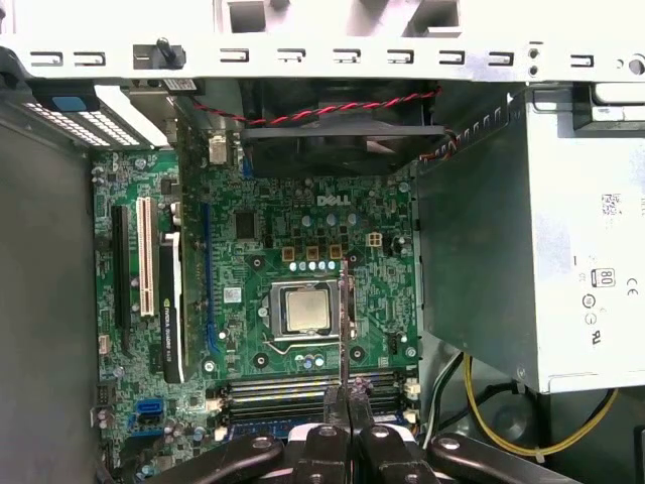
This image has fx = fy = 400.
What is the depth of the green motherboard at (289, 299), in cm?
30.7
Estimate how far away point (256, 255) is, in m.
0.309
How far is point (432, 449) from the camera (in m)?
0.108
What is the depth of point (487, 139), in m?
0.219
